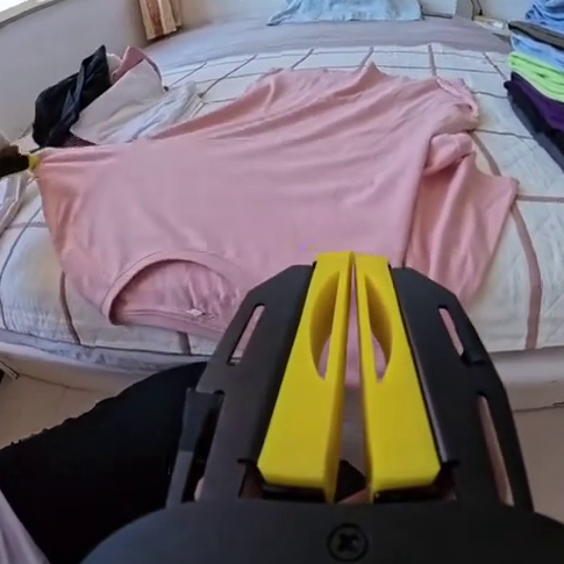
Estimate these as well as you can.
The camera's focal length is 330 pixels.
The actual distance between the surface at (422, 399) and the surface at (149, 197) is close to 44.9 centimeters.
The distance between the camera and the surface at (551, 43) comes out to 30.0 centimeters.
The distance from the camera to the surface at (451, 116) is 44.1 centimeters.
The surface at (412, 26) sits 116.7 centimeters from the camera.
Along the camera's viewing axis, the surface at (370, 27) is 118.6 centimeters out.
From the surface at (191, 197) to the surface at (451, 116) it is 41.5 centimeters.
